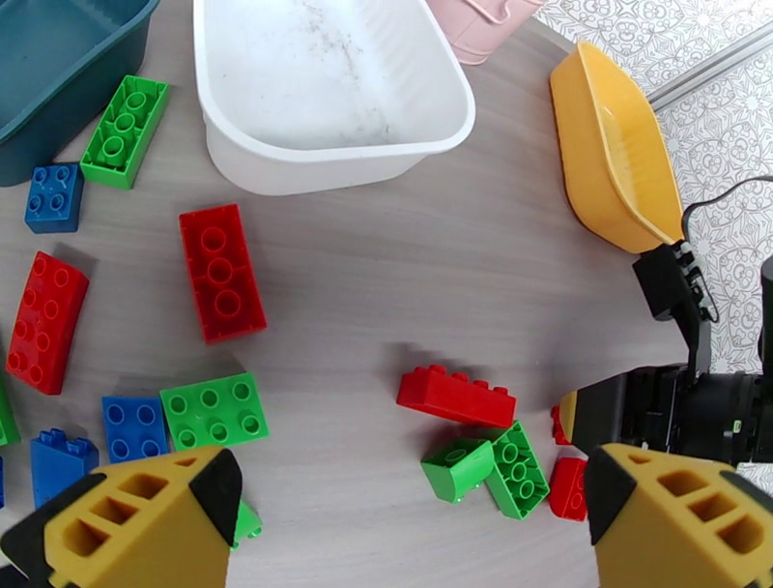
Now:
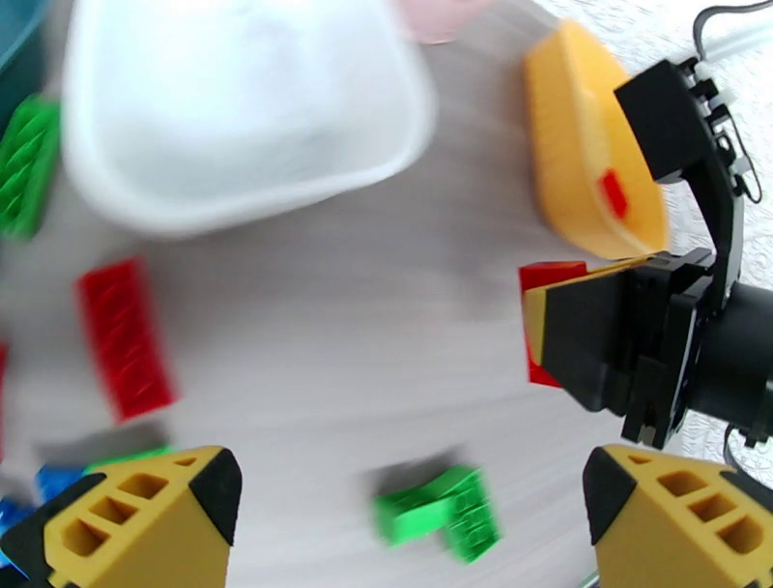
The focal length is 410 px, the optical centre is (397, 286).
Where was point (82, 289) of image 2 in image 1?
[183, 224]
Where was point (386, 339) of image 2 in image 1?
[445, 299]
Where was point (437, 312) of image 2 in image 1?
[486, 281]
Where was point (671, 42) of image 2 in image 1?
[679, 61]
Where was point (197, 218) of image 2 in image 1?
[309, 156]
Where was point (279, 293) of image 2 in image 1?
[355, 250]
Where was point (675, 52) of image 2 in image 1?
[685, 70]
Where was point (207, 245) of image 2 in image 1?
[294, 206]
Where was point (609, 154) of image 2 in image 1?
[628, 163]
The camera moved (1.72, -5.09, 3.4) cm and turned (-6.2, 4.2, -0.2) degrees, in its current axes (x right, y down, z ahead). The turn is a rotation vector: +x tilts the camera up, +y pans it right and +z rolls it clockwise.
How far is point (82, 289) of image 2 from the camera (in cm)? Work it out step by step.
In image 1: (183, 224)
Lens distortion: too large to triangulate
Depth ≈ 13.2 cm
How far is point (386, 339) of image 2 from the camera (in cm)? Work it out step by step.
In image 1: (445, 299)
Lens distortion: small
Without the rotation = (445, 299) rotated by (6.2, -4.2, 0.2) degrees = (415, 255)
Parallax in y = 255 − 339 = -84 px
Pixels from centre = 255 − 286 = -31 px
Depth = (focal length × move down − pixels from centre × move ahead) / parallax = (410 × (-5.09) − (-31) × 3.4) / (-84) = (-2086.9 − (-105.4)) / (-84) = -1981.5 / (-84) = 23.6 cm
